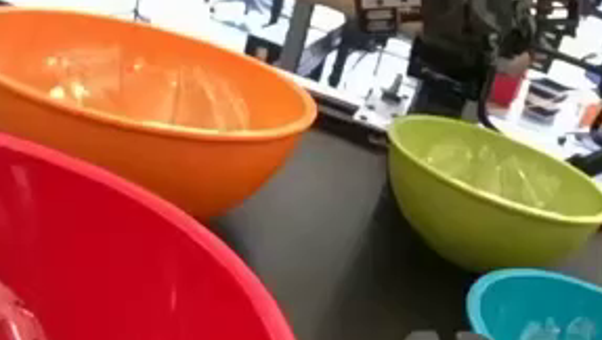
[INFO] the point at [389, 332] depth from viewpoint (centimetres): 42
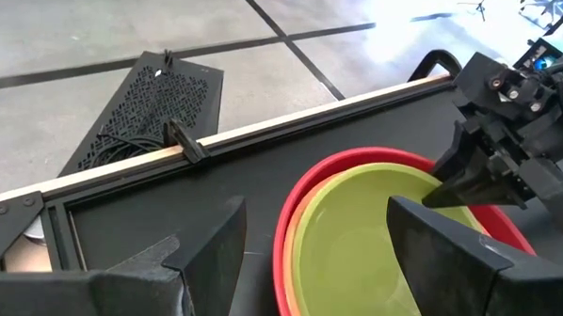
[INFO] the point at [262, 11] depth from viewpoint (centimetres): 242
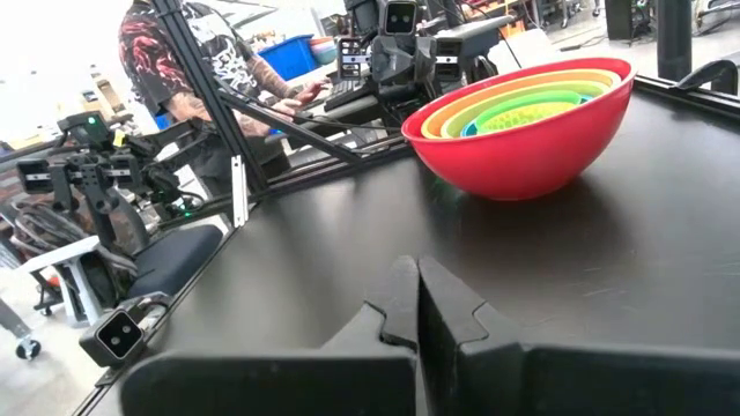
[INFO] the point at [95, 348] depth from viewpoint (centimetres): 42
